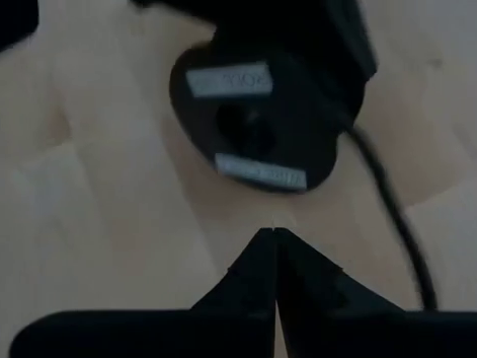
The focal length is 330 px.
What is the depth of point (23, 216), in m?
0.17
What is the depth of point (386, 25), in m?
0.18
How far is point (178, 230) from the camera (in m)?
0.16
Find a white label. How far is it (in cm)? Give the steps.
Pixel: (236, 80)
Edge pixels: (228, 66), (229, 95)
Apparent span = √((229 - 228)² + (95 - 66)²) = 29 px
Physical span ≈ 1.0 cm
Depth = focal length · physical span / apparent span = 330 · 1.0 / 29 = 11.4 cm
